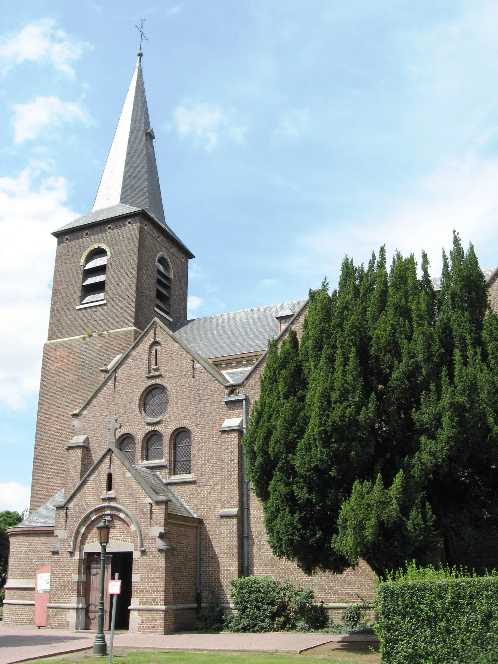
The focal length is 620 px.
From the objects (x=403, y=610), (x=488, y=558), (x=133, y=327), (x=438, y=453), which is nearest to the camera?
(x=403, y=610)

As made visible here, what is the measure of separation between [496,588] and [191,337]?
2147 cm

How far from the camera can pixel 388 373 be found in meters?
15.2

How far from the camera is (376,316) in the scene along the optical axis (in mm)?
15789

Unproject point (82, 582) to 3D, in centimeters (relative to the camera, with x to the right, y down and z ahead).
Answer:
(-514, 773, 1923)

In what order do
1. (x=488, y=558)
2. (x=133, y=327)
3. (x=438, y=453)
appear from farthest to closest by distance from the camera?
(x=133, y=327) > (x=488, y=558) > (x=438, y=453)

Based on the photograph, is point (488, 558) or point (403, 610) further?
point (488, 558)

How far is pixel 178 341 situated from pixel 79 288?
12124mm

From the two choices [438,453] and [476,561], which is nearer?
[438,453]

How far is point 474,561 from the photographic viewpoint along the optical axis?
1728 centimetres

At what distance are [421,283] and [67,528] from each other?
43.7 ft

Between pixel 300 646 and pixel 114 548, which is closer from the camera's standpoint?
pixel 300 646

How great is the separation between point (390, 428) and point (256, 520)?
6776 mm

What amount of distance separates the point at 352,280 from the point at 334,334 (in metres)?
1.89

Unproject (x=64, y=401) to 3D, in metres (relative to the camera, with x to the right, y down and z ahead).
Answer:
(-8.76, 3.31, 29.58)

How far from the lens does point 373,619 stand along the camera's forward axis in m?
17.2

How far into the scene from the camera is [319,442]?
47.2 feet

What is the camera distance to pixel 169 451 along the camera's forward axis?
72.3ft

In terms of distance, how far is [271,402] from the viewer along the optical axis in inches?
643

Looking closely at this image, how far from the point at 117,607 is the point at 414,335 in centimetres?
1325

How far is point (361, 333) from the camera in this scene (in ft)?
51.2

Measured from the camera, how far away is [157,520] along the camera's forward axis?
18453 mm

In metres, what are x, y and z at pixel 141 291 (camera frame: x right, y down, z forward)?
(-5.50, -2.08, 31.81)
